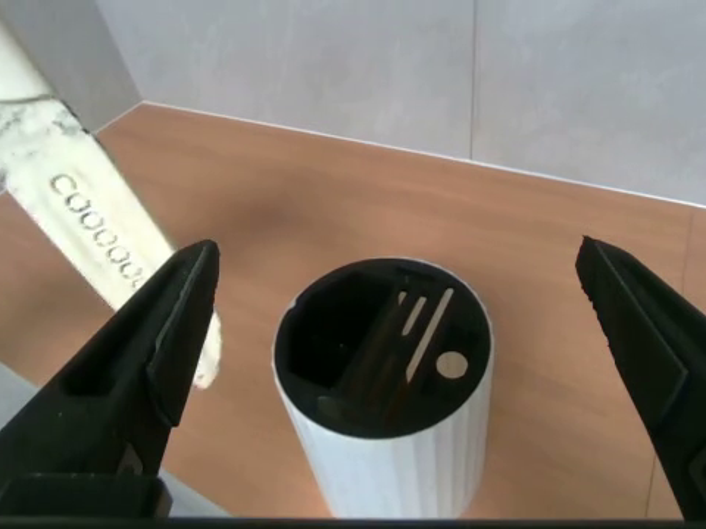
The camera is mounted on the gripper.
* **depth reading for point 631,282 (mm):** 95
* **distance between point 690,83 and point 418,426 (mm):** 550
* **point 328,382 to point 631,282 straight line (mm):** 234
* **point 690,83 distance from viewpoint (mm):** 547
